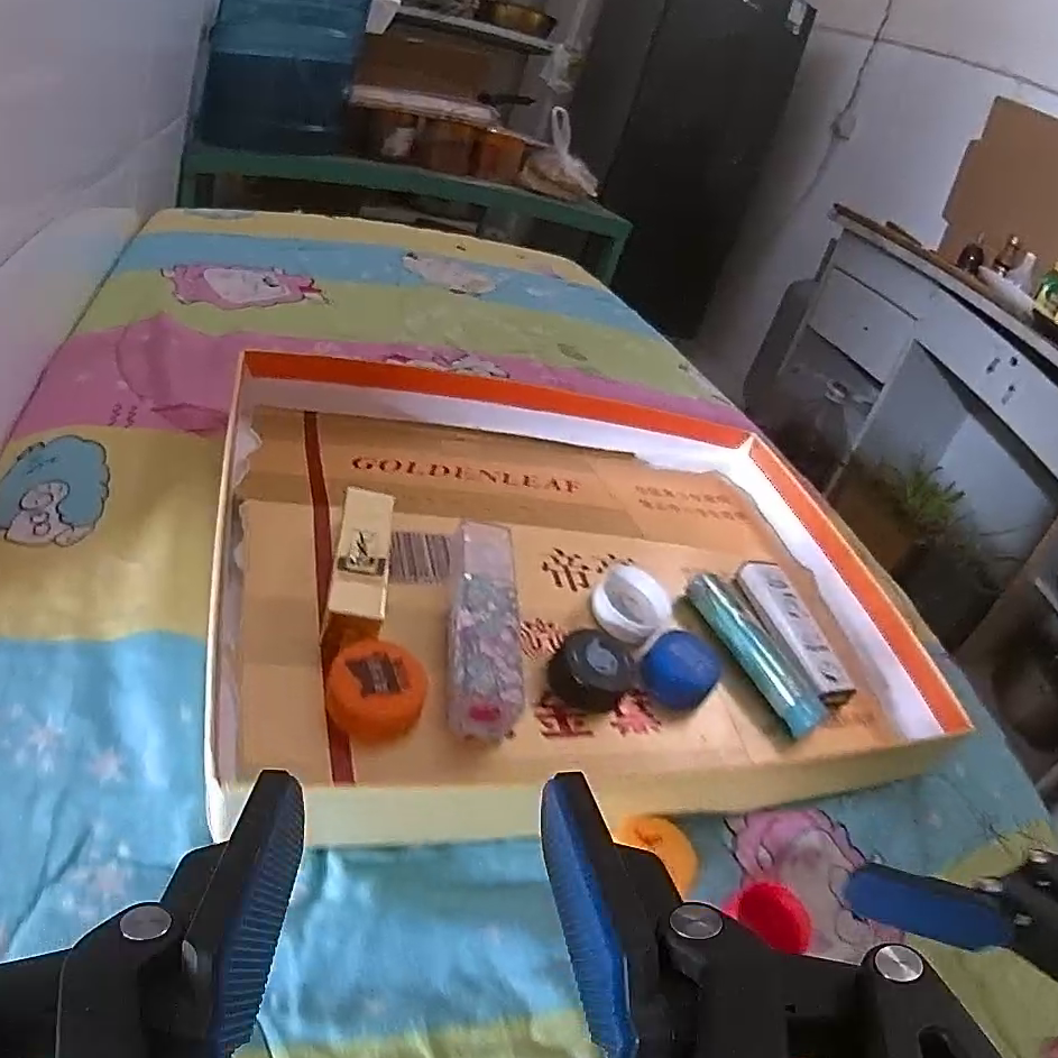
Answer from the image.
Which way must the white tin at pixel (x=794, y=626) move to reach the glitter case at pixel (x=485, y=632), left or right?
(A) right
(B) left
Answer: (B)
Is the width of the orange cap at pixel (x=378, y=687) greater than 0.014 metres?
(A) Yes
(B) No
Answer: (A)
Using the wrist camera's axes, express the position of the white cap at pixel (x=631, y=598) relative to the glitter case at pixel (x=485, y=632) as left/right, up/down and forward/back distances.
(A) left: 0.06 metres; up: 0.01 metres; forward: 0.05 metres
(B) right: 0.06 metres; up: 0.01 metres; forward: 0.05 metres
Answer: (B)
